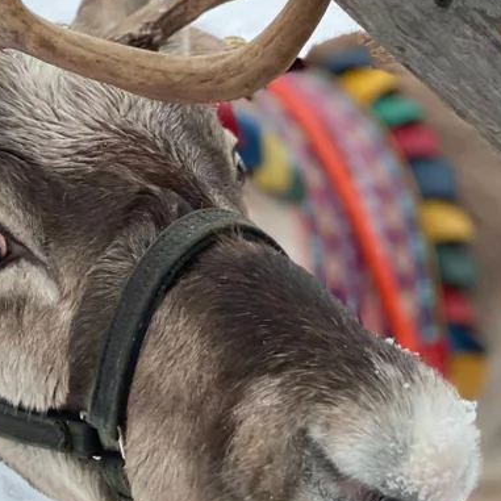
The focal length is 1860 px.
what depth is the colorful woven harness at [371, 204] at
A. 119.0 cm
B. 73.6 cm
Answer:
A.
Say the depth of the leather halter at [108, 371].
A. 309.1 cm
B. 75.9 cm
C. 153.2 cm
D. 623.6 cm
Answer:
B.
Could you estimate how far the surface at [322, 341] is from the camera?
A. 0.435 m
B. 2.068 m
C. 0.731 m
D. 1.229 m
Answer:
C.
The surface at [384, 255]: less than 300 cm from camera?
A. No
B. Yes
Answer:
B.
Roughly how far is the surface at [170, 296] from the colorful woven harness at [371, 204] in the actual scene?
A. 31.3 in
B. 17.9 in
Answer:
B.
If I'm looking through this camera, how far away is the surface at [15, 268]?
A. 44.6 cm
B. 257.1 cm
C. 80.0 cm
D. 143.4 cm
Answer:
C.
